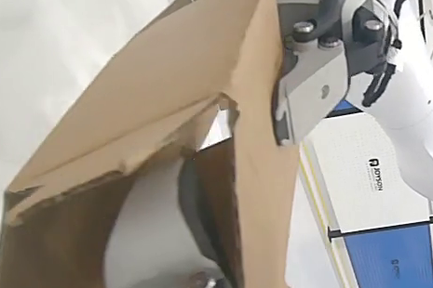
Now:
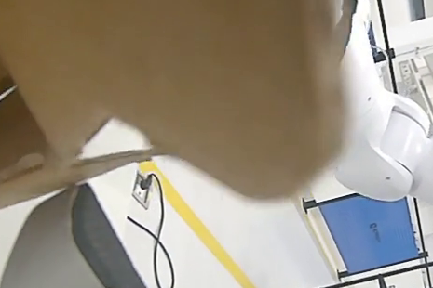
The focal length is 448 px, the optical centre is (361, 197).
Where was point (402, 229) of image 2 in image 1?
[423, 268]
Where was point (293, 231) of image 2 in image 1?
[316, 259]
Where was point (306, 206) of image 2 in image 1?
[331, 236]
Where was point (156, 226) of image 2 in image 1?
hidden
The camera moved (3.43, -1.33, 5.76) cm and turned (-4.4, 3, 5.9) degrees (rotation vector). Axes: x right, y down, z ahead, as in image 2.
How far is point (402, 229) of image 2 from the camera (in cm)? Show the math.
Same point in image 1: (423, 268)
Lens distortion: small
Without the rotation = (423, 268) rotated by (4.4, -3, -5.9) degrees = (404, 227)
Disparity in x = 404 - 402 = 2 px, too small to triangulate
Depth ≈ 460.4 cm
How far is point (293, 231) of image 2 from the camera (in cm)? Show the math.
Same point in image 1: (316, 259)
Lens distortion: small
Without the rotation = (316, 259) rotated by (4.4, -3, -5.9) degrees = (298, 230)
Disparity in x = 298 - 293 = 5 px, too small to triangulate
Depth ≈ 392.9 cm
